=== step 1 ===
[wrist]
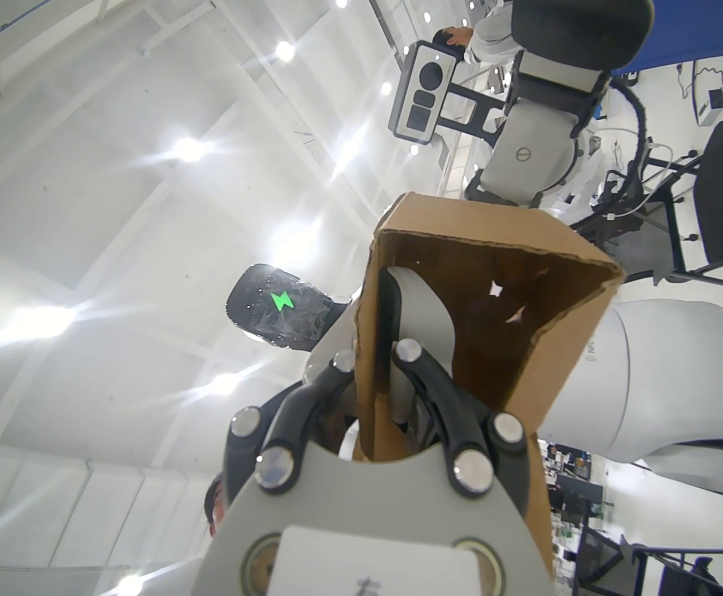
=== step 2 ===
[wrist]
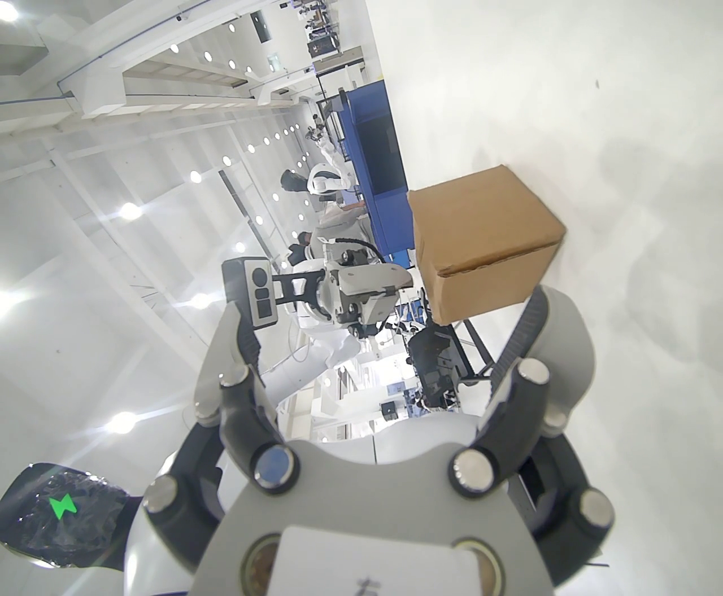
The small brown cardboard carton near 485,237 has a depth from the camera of 0.6 feet.
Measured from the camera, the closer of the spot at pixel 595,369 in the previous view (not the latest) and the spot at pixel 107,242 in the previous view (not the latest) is the spot at pixel 595,369 in the previous view (not the latest).
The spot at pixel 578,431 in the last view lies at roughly 0.7 feet from the camera.
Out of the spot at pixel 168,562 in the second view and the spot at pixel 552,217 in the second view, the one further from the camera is the spot at pixel 168,562 in the second view.
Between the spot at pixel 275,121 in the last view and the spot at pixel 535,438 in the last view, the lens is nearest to the spot at pixel 535,438 in the last view.
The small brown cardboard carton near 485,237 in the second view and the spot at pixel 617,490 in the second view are 0.6 feet apart.
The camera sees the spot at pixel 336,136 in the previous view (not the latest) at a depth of 14.0 feet.
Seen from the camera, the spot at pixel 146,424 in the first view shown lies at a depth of 10.4 feet.
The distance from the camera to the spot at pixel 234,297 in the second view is 0.8 feet.
